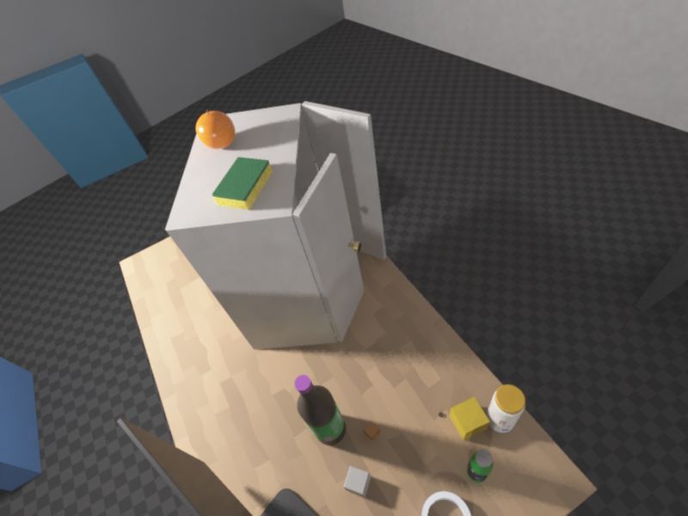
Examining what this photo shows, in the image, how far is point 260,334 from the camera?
3.564 ft

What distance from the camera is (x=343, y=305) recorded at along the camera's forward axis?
42.25 inches

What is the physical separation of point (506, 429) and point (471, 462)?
0.138 metres

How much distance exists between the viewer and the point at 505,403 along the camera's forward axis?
2.744 ft

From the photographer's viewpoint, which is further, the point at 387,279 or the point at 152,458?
the point at 387,279

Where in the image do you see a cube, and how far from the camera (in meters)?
[371, 430], 0.956 meters

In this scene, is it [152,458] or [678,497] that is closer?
[152,458]

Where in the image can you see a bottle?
(320, 411)

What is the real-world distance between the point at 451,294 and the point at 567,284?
1.849 ft

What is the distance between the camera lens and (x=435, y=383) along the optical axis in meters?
1.026

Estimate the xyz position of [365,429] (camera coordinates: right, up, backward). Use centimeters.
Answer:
(4.9, -39.7, -95.9)

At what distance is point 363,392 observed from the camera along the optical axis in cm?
103.9

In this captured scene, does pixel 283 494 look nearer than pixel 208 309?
Yes

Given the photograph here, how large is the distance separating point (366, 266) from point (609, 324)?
4.403ft

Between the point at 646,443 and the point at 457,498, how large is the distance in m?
1.217

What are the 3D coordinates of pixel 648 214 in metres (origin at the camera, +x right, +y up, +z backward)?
(1.649, 0.235, -2.244)

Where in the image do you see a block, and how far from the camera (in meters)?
(469, 418), 0.910 meters

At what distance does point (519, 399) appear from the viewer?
2.748ft

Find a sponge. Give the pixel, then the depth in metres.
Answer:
(242, 183), 0.765 metres

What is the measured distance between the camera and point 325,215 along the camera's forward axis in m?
0.840

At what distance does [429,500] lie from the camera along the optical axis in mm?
857
